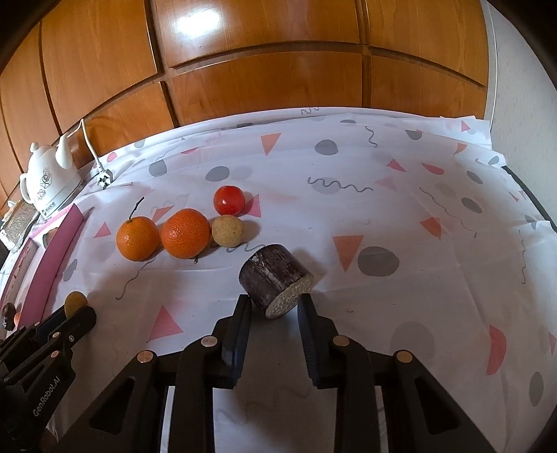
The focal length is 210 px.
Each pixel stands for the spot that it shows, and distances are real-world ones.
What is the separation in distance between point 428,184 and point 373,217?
108 millimetres

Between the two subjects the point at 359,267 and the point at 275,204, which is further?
the point at 275,204

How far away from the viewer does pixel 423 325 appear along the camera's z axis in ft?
0.323

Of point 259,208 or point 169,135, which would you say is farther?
point 169,135

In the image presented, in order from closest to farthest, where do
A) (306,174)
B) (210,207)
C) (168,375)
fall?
(168,375)
(210,207)
(306,174)

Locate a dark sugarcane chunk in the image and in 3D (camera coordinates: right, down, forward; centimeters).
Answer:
[275, 281], at (0.1, 1.9, 10.6)

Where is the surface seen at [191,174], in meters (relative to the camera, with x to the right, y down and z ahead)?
(-0.106, -0.088, 0.252)

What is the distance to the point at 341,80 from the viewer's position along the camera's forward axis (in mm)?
299

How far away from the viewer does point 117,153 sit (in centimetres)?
34.4

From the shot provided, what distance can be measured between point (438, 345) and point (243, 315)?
0.373ft

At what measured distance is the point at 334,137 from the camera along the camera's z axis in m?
0.242

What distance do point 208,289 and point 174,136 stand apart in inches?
13.80

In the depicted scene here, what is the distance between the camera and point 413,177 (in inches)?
8.03

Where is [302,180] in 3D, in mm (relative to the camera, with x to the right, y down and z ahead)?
(30, -66, 217)

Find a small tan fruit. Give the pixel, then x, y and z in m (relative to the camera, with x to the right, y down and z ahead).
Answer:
(228, 231), at (-0.032, -0.009, 0.150)

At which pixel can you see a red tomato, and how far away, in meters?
(229, 200), 0.177 meters

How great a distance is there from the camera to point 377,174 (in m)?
0.211

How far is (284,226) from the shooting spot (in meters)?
0.172

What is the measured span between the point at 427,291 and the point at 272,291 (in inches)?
4.04

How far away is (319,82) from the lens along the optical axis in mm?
306
